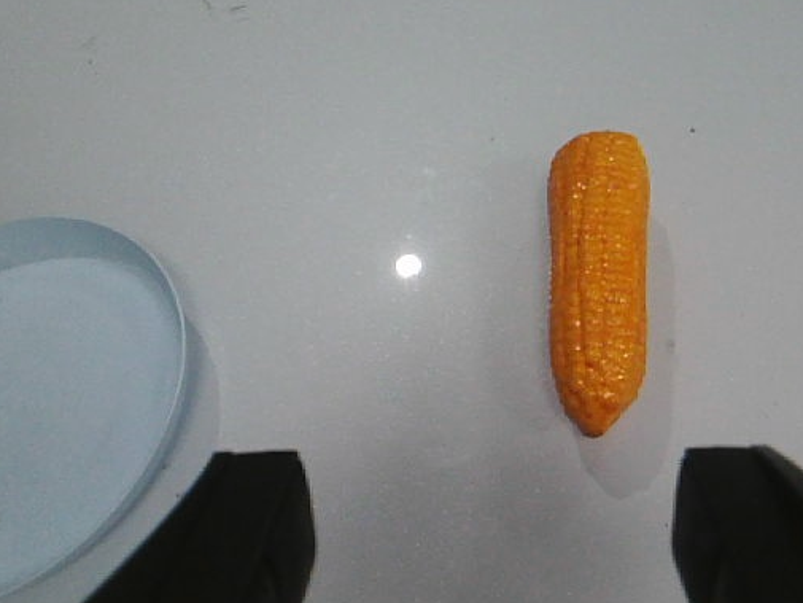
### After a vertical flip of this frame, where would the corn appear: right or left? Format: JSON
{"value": "right"}

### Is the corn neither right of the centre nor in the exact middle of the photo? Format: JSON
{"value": "no"}

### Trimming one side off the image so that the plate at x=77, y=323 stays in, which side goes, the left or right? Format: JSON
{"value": "right"}

